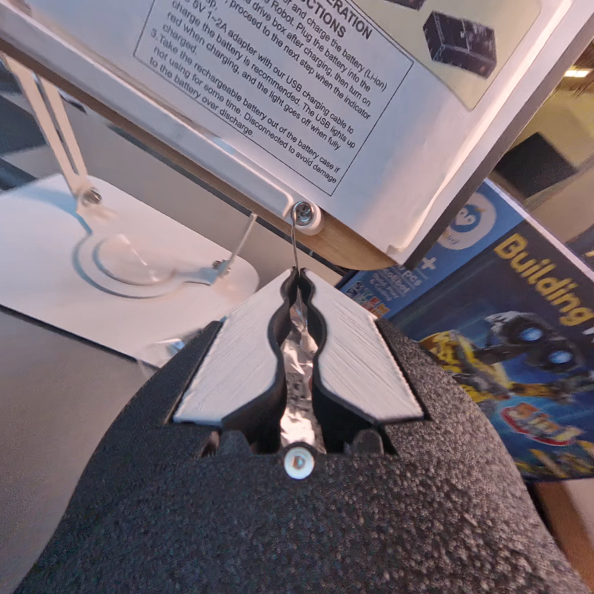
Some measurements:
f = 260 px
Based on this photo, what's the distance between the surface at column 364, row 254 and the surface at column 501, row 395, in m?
0.234 m

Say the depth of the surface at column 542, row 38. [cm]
11.2 cm

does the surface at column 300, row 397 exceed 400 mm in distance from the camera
No

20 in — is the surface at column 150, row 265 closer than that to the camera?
Yes

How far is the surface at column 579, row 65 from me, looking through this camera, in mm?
2604 mm

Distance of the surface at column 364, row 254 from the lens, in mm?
153 mm

